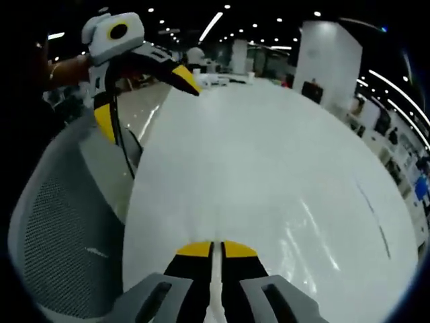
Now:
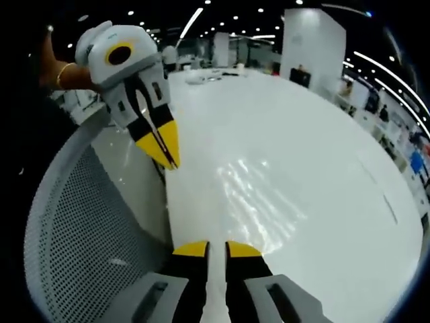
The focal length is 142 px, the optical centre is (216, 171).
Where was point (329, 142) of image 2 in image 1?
[323, 160]
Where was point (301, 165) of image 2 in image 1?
[278, 182]
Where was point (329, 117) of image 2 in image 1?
[332, 133]
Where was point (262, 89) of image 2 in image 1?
[264, 98]
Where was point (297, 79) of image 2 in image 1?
[309, 94]
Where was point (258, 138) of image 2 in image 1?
[237, 149]
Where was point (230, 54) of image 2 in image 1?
[247, 62]
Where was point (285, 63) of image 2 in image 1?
[299, 76]
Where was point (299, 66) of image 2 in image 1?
[313, 80]
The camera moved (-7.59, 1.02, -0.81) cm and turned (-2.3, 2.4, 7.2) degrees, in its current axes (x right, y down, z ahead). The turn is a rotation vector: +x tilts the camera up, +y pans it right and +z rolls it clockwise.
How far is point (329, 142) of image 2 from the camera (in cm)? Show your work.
In image 1: (323, 160)
Lens distortion: too large to triangulate
Depth by eye ≈ 34.7 cm
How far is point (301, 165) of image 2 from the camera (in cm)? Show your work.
In image 1: (278, 182)
Lens distortion: too large to triangulate
Depth by eye ≈ 27.3 cm
